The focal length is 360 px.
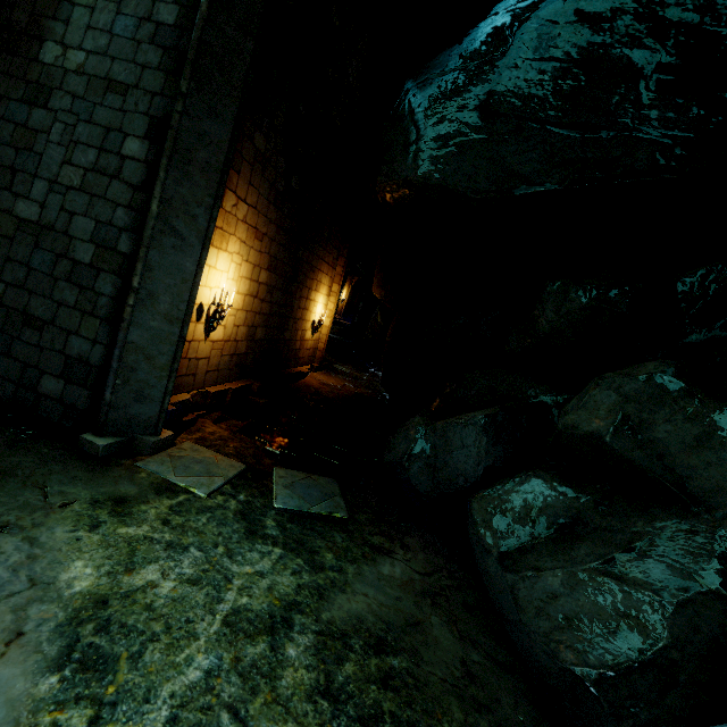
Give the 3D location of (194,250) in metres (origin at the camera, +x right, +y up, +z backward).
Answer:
(-2.38, 1.60, -5.13)

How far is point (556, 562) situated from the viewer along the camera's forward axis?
4055 mm

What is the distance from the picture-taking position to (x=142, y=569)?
3.35 m

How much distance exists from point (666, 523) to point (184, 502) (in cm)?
532

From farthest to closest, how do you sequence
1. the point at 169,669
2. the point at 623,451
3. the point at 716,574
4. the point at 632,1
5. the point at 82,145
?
the point at 82,145
the point at 632,1
the point at 623,451
the point at 716,574
the point at 169,669

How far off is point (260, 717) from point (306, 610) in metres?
1.05

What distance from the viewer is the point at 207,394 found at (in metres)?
7.22

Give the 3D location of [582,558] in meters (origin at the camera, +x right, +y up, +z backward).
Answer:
(2.35, -2.10, -3.91)

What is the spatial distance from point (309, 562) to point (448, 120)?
21.9 feet

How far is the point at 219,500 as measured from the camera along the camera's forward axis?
4762 millimetres

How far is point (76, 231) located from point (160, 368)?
238cm

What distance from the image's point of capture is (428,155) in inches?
234

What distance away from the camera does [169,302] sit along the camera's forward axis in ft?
16.7

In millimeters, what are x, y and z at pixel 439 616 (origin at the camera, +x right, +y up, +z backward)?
(895, -2996, -4309)

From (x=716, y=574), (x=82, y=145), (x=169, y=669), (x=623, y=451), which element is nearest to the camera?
(x=169, y=669)

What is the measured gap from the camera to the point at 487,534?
4926 mm

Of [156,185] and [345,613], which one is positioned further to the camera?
[156,185]

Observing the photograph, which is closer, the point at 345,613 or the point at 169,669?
the point at 169,669

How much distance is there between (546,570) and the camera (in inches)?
159

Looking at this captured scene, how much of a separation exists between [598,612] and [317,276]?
10.6 meters

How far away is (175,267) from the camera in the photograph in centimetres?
504

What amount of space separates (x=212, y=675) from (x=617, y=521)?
4.18m

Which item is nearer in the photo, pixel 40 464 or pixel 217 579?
pixel 217 579
